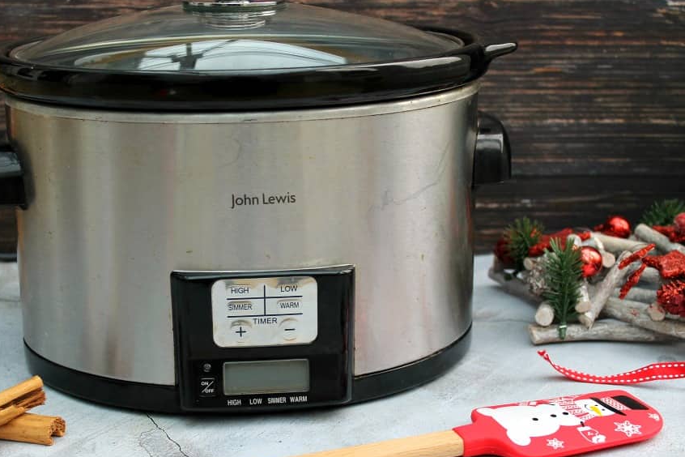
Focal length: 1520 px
the glass lid at x=234, y=41–the black rim of lid at x=234, y=83 distance	42 mm
range to the miniature pine sprig at x=563, y=281	1018 mm
Euclidean the silver control panel plate at x=264, y=311–the cinnamon stick at x=5, y=432	172 mm
